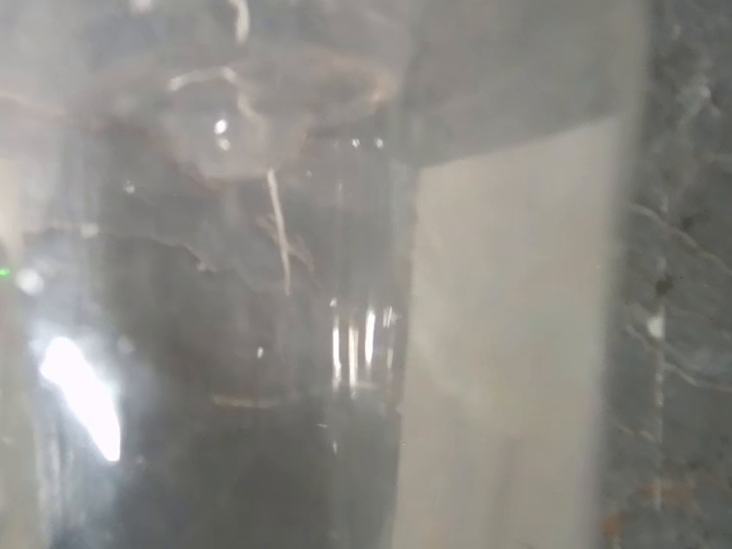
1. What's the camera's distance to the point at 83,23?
The point at 83,23 sits about 8.4 centimetres away.
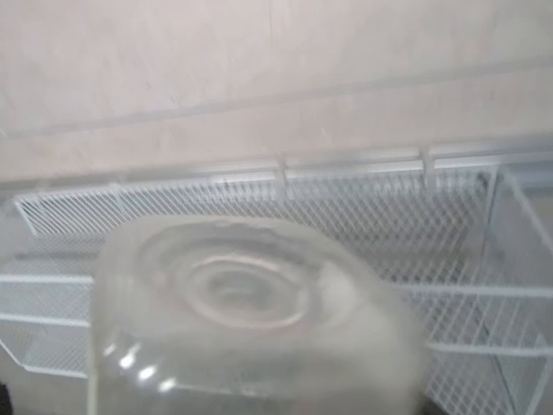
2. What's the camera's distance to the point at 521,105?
The point at 521,105 sits about 30.1 centimetres away.
